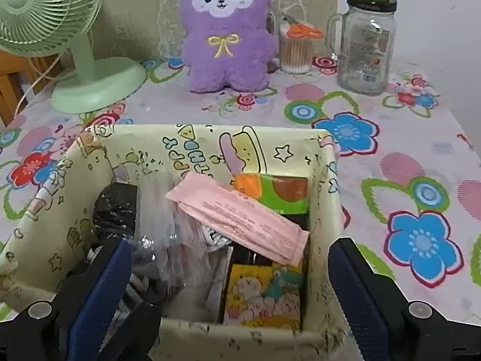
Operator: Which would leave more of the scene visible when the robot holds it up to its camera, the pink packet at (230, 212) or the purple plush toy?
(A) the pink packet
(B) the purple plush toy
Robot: A
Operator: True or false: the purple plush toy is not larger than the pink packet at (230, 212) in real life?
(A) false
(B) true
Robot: A
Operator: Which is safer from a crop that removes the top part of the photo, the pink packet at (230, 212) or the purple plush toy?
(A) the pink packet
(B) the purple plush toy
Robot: A
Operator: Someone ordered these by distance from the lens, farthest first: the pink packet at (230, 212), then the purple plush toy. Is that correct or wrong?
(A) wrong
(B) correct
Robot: A
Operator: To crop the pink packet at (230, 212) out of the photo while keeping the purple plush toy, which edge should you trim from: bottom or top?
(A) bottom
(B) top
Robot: A
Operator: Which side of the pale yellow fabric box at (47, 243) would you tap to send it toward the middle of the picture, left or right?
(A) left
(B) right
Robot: A
